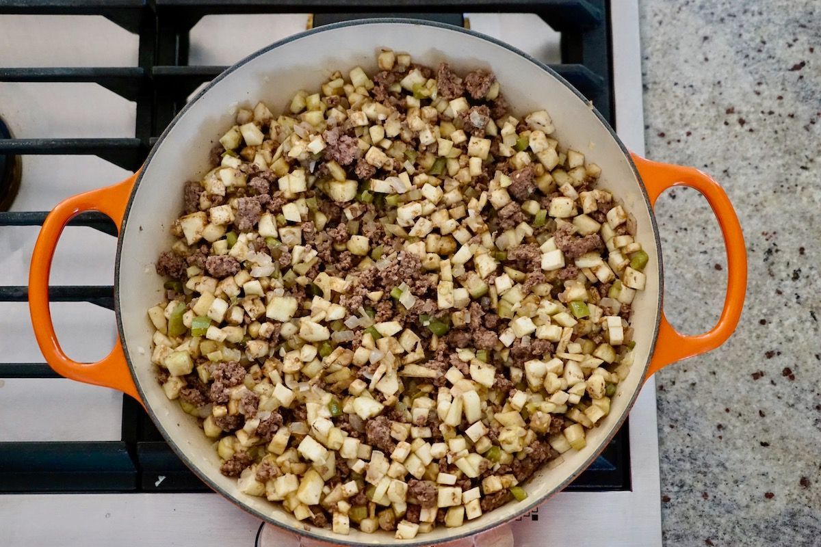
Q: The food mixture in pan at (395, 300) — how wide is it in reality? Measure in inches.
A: 10.5 inches
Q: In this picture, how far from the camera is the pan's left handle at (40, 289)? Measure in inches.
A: About 21.5 inches.
